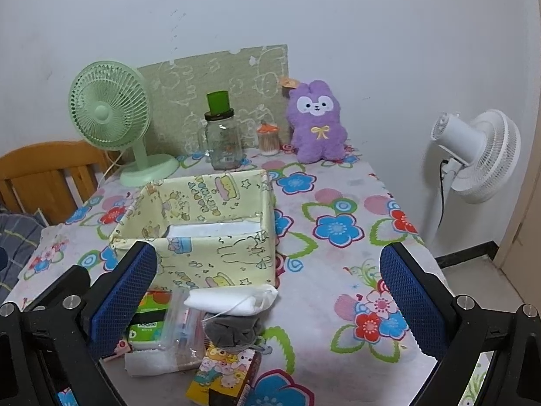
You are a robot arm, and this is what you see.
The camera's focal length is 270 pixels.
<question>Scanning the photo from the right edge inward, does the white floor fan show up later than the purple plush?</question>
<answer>no</answer>
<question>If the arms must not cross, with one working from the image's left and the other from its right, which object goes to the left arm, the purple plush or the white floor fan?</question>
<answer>the purple plush</answer>
